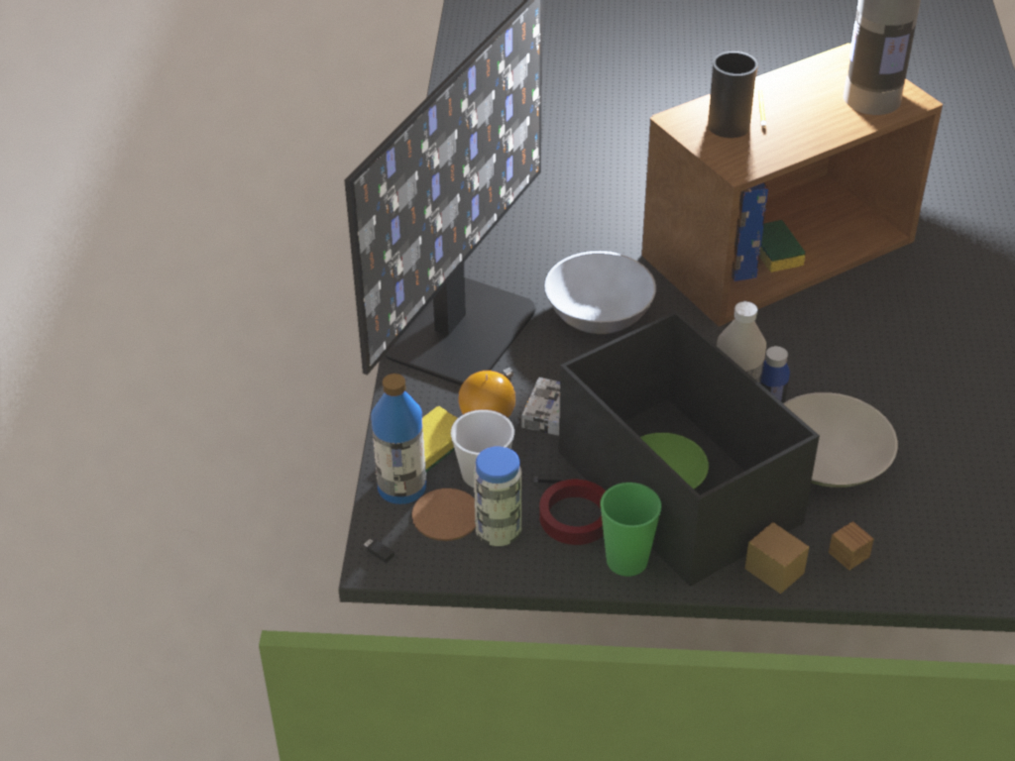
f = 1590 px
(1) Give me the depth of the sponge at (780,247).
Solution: 2.56 m
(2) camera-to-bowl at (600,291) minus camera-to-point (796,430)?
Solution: 0.43 m
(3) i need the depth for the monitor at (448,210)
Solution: 2.28 m
